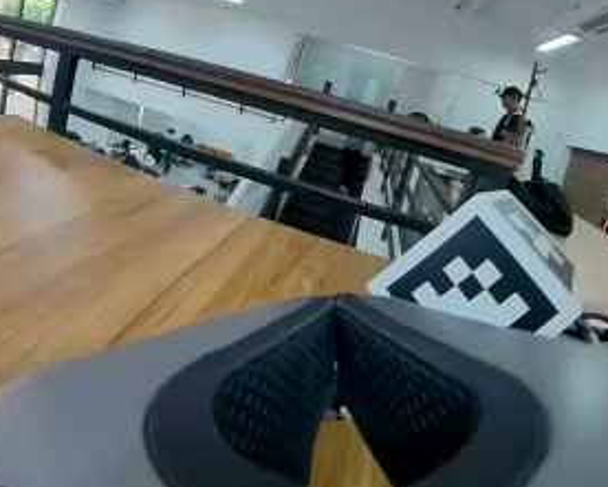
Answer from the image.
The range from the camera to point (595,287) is 68.3 cm.
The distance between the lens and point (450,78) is 480.3 cm.
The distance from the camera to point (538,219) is 106.7 cm.
